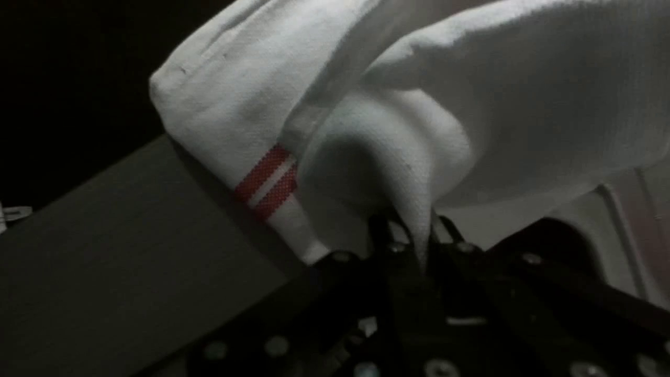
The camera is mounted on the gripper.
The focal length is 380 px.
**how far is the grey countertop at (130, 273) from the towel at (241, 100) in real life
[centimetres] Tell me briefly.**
The estimated distance from the grey countertop at (130, 273) to the towel at (241, 100) is 12.0cm.

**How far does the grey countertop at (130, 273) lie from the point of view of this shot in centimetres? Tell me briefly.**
The grey countertop at (130, 273) sits 21.6cm from the camera.

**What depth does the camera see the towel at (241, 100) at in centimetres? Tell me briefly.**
The camera sees the towel at (241, 100) at a depth of 17.8cm.

